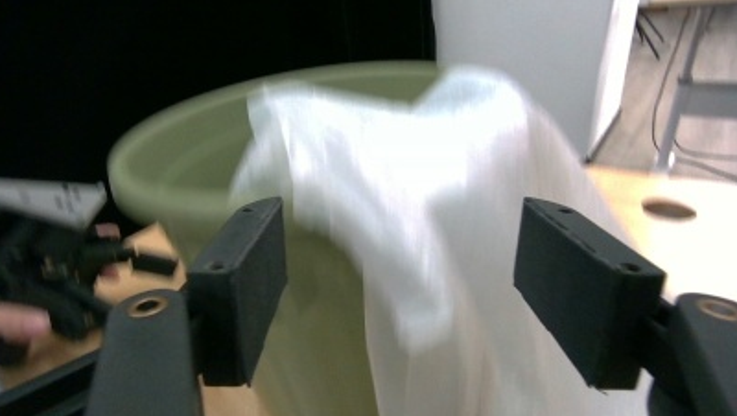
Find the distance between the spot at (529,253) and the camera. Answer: About 9.6 centimetres.
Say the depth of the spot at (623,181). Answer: About 50.2 centimetres.
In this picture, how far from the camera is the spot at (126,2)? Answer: About 97.9 centimetres.
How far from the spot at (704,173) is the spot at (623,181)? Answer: About 158.5 centimetres.
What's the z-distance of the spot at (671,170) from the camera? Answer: About 170.5 centimetres.
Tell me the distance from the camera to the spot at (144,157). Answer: About 22.6 centimetres.
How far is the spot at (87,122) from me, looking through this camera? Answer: About 99.0 centimetres.
